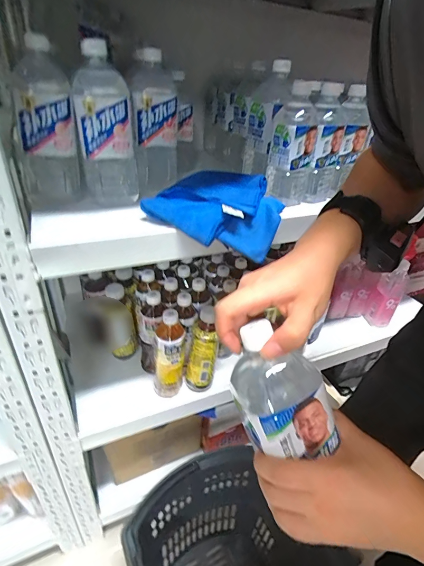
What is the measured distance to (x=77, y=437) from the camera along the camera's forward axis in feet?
2.06

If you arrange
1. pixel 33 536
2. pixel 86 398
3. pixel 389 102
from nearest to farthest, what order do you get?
pixel 389 102 → pixel 86 398 → pixel 33 536

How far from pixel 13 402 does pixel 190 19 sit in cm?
84.0

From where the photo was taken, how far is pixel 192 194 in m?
0.52

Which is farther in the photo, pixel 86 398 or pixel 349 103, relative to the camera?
pixel 86 398

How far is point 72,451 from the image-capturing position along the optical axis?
0.65 m

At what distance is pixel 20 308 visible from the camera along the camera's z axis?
445mm

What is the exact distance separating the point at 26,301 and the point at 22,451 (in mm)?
330

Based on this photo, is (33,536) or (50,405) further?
(33,536)

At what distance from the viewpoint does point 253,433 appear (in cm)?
30.4

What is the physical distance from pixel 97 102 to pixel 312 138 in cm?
33.7

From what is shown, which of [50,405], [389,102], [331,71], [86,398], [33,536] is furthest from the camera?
[331,71]

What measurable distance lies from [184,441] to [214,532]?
0.24m

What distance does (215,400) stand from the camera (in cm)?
75.5

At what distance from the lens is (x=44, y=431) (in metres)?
0.59

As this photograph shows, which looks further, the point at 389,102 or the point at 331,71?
the point at 331,71

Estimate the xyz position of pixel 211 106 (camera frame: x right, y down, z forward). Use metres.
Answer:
(-0.002, -0.445, 0.818)

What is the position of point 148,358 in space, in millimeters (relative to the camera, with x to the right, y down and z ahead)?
(-146, 173, 745)

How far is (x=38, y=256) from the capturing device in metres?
0.41

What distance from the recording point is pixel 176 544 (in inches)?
30.57

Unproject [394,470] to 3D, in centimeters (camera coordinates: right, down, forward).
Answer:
(15.6, 16.0, 28.0)

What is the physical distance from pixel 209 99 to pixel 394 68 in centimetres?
66.6

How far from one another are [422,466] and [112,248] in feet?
2.04
